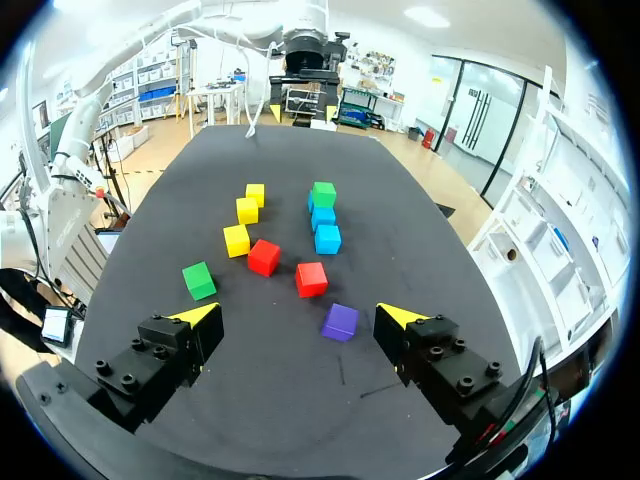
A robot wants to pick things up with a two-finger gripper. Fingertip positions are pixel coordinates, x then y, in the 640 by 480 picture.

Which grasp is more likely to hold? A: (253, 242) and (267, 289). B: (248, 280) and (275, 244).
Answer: B

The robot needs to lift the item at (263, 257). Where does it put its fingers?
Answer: [[234, 275], [289, 248]]

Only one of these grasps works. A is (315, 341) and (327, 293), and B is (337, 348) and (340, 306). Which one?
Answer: B

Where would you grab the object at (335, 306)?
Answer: [[315, 319], [358, 332]]

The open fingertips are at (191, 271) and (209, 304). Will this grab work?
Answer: Yes

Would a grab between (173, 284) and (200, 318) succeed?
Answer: No

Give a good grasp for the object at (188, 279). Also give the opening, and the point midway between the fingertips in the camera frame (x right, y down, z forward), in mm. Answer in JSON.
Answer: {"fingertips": [[182, 293], [220, 278]], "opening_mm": 52, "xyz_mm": [-126, 64, 227]}

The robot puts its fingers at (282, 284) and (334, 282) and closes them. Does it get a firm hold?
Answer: Yes

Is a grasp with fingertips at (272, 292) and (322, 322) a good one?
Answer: No

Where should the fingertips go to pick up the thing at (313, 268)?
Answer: [[288, 285], [328, 281]]

